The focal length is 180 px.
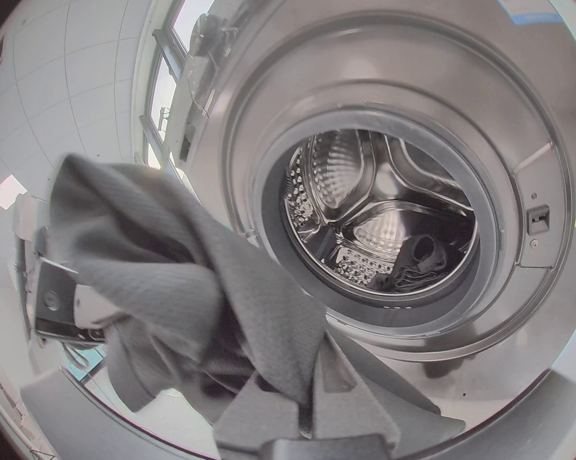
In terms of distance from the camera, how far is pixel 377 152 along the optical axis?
1.176ft

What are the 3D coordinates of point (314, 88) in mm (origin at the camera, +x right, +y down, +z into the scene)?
(22, -127, 133)

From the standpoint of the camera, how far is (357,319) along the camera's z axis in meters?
0.271

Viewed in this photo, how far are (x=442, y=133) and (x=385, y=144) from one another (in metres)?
0.302

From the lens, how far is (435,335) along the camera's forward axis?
0.577 feet

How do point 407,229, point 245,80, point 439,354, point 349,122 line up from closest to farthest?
point 349,122 < point 245,80 < point 439,354 < point 407,229

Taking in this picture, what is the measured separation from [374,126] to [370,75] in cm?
4.2

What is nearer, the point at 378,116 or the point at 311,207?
the point at 378,116

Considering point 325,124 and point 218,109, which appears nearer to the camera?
point 325,124

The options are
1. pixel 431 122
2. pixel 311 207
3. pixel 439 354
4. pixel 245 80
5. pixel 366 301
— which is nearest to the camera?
pixel 431 122

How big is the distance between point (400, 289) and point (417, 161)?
10.83 inches

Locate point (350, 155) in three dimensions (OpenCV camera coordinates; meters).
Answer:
(0.160, -0.193, 0.424)

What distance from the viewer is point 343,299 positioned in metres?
0.320

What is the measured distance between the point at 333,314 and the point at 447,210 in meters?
0.354

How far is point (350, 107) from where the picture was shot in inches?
4.67

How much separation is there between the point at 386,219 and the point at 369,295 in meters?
0.240

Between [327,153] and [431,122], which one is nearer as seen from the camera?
[431,122]

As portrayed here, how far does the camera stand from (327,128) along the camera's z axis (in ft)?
0.454

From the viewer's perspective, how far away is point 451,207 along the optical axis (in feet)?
1.028

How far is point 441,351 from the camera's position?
180mm

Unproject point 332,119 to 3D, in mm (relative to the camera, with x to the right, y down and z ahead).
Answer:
(36, -93, 132)

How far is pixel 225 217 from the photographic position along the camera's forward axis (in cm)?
34.8

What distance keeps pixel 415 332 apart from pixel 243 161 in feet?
1.131
